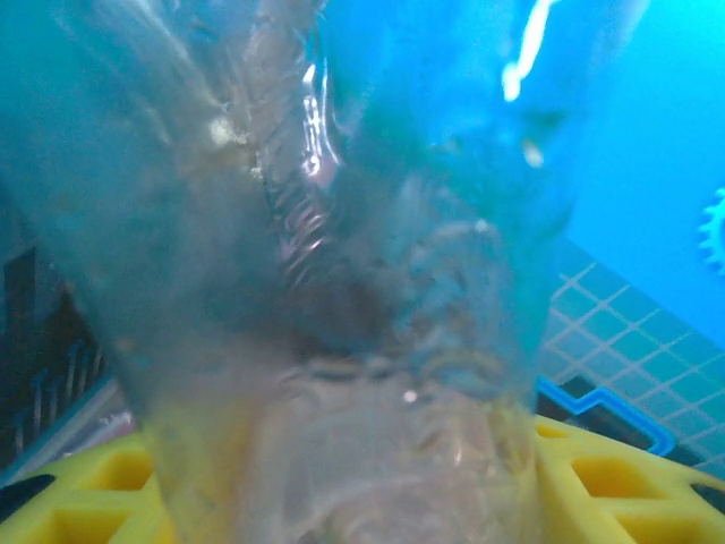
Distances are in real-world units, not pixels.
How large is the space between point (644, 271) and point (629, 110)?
14.2 cm

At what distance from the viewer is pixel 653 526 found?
0.058m

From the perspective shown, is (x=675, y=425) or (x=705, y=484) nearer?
(x=705, y=484)

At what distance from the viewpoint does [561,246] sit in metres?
0.387

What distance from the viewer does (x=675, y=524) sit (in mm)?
57

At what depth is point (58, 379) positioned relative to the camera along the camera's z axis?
39.5cm

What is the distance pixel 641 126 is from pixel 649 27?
6.5 centimetres

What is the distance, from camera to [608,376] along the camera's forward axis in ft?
1.477

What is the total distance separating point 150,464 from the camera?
7.0cm

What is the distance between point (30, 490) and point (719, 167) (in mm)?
418

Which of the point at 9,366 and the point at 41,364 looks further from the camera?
the point at 41,364

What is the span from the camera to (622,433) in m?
0.486

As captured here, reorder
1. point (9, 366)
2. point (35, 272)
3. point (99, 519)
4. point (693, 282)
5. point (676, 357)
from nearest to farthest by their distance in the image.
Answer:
point (99, 519)
point (35, 272)
point (9, 366)
point (693, 282)
point (676, 357)

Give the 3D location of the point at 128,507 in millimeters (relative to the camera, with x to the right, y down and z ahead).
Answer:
(-30, 30, 56)

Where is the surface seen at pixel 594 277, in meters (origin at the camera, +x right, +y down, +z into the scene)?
(0.210, 0.005, 0.396)

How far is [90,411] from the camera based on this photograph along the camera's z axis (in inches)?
20.09

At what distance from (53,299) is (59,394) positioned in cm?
17.0

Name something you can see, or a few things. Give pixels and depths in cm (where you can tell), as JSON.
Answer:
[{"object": "gear emblem", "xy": [716, 231], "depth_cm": 34.6}, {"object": "clear plastic bottle", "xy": [341, 283]}, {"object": "blue grid-lined panel", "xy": [636, 329], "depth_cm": 41.2}]
